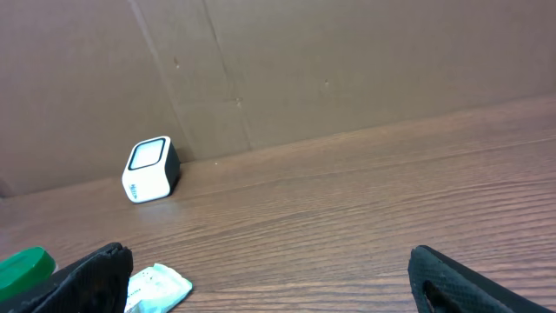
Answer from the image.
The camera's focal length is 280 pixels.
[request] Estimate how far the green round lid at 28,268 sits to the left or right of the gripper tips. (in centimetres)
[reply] Left 28 cm.
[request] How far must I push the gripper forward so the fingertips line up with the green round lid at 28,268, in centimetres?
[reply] About 16 cm.
